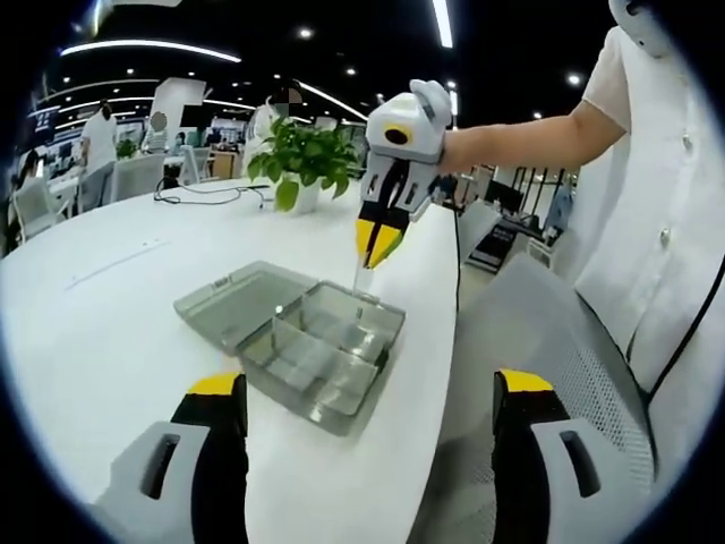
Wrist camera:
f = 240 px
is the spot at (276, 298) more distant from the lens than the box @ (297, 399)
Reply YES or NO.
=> YES.
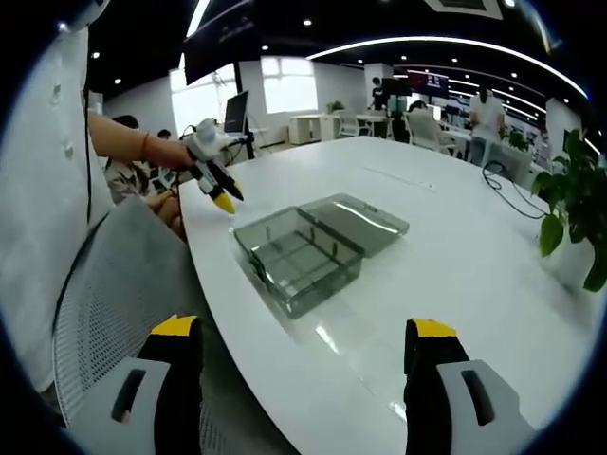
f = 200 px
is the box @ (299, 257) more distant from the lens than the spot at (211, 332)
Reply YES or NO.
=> YES.
